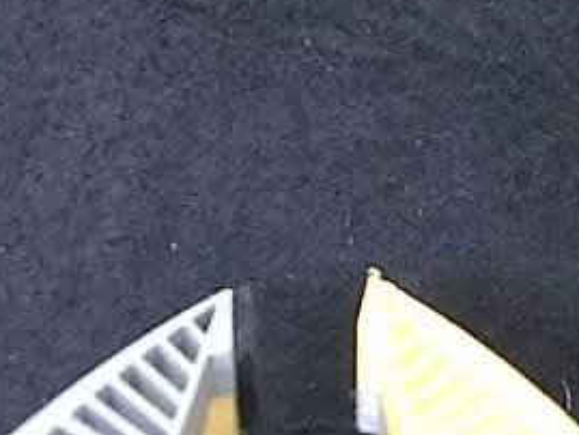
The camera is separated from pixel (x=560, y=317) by 6.0 inches.
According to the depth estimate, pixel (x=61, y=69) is 6.3 inches from the camera.
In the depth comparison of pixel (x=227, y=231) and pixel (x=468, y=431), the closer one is pixel (x=468, y=431).
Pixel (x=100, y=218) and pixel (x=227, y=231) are 0.8 inches apart.
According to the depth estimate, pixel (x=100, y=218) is 6.0 inches from the camera.
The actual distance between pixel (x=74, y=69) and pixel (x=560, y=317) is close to 3.4 inches.
